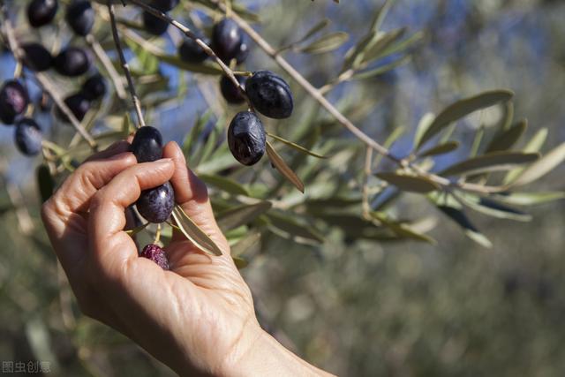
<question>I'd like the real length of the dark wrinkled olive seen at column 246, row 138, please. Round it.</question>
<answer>Along its longest axis, the dark wrinkled olive seen at column 246, row 138 measures 2 centimetres.</answer>
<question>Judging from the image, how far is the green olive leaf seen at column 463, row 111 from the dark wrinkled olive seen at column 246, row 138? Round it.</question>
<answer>The segment joining the green olive leaf seen at column 463, row 111 and the dark wrinkled olive seen at column 246, row 138 has a length of 16 centimetres.</answer>
